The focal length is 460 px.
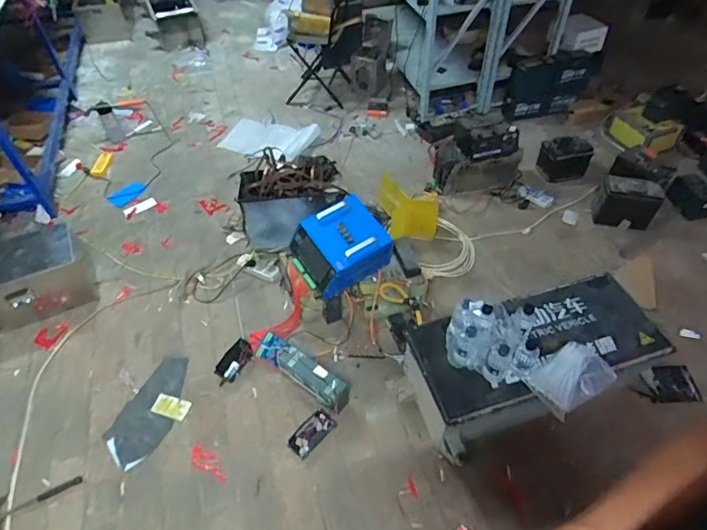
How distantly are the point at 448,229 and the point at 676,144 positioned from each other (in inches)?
48.07

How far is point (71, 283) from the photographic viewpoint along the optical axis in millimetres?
1906

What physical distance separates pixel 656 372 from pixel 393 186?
1.234 metres

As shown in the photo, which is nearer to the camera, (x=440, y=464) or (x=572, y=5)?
(x=440, y=464)

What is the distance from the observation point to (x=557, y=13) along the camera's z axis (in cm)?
237.0

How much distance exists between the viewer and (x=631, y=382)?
156.3 cm

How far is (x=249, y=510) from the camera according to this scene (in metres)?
1.399

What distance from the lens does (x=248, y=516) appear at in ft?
4.555

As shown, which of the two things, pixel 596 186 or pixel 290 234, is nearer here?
pixel 290 234

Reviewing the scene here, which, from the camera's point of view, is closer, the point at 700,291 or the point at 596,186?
the point at 700,291

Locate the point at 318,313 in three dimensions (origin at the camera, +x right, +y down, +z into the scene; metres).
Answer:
(-0.137, 0.186, 1.782)

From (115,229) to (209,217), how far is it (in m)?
0.431

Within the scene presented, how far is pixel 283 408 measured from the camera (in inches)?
61.63

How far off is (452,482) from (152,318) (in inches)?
49.73

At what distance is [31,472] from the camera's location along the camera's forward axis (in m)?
1.464

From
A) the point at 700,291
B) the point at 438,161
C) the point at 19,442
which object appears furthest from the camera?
the point at 438,161

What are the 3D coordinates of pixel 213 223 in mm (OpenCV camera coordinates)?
(-675, -198, 2228)

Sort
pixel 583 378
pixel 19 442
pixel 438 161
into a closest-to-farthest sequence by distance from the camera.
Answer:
pixel 583 378, pixel 19 442, pixel 438 161

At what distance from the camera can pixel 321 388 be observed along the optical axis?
1.507 metres

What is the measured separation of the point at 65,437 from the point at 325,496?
2.936ft

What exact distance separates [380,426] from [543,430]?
58.5cm

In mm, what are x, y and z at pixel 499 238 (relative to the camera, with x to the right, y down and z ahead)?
(648, -117, 2052)

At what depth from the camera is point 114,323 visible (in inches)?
71.08
